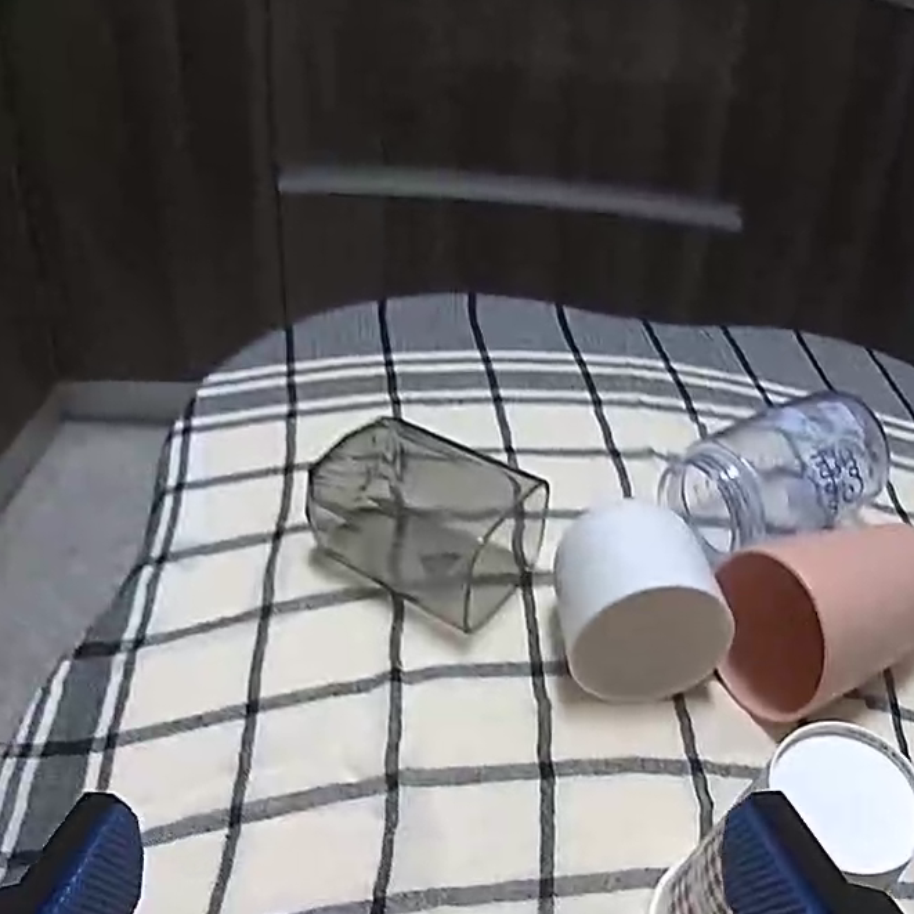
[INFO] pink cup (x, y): (834, 613)
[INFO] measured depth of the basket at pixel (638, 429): Not in view
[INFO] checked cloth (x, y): (385, 882)
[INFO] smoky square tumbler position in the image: (426, 523)
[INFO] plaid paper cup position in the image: (849, 798)
